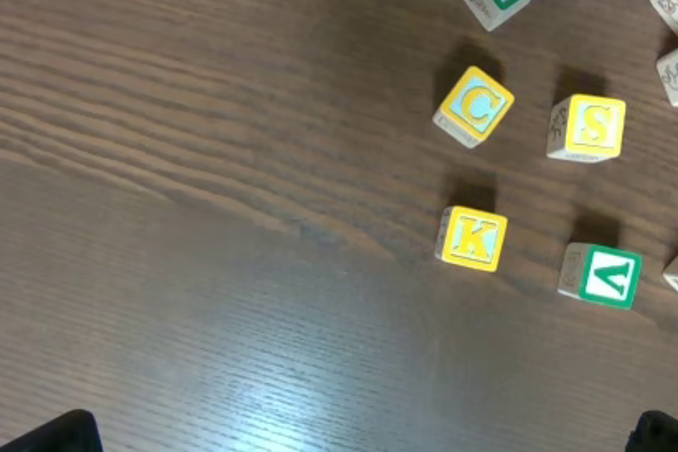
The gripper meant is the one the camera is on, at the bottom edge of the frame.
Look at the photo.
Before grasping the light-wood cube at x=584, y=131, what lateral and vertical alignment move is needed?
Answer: right: 11.9 centimeters, up: 0.6 centimeters
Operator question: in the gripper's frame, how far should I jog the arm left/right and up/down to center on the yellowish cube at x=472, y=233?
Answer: right: 6.0 centimeters, down: 4.4 centimeters
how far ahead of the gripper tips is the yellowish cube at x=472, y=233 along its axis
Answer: 19.0 centimeters
